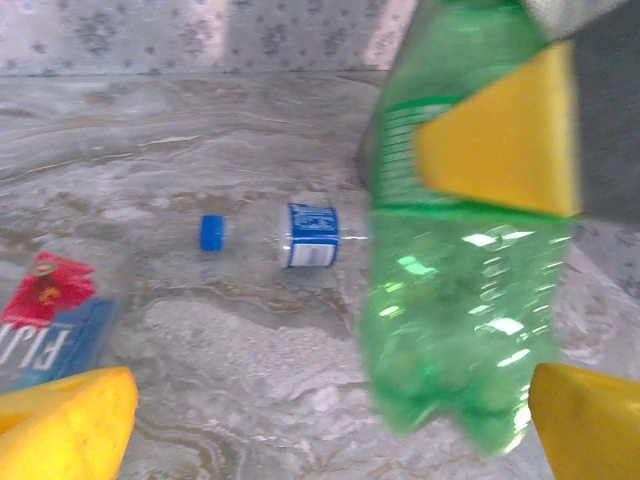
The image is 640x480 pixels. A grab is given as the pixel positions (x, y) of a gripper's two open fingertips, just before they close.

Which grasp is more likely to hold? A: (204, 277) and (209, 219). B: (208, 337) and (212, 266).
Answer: A

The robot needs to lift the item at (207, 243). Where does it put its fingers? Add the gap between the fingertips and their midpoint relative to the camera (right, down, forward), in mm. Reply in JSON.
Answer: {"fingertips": [[184, 243], [233, 250]], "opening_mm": 41, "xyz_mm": [-99, 6, 335]}

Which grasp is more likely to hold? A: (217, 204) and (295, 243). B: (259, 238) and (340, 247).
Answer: B

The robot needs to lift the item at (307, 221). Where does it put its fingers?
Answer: [[273, 210], [334, 278]]

